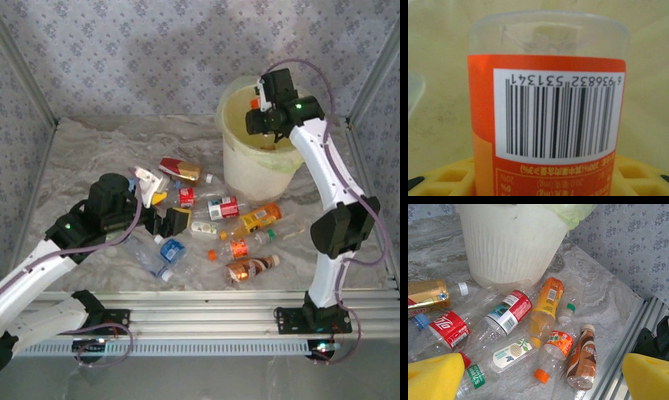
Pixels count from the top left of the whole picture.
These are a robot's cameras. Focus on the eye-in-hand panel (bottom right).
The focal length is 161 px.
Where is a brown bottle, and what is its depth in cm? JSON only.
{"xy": [581, 357], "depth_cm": 34.8}
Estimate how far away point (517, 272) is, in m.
0.364
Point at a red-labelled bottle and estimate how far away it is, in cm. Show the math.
Position in the image: (449, 329)
Edges: (443, 314), (463, 338)
Apparent span = sqrt((463 - 443)^2 + (338 - 314)^2) = 31 px
Actual span: about 5.8 cm
Depth = focal length * actual span / apparent span = 161 * 5.8 / 31 = 30.1 cm
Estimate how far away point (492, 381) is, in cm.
32.0
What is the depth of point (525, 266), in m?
0.353
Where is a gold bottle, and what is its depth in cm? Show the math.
Position in the image: (426, 296)
Edges: (435, 279), (439, 309)
Apparent span = sqrt((439 - 435)^2 + (309 - 279)^2) = 30 px
Actual span: about 6.3 cm
Depth = focal length * actual span / apparent span = 161 * 6.3 / 30 = 33.8 cm
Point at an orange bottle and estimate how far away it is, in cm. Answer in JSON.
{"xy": [546, 301], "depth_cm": 39.8}
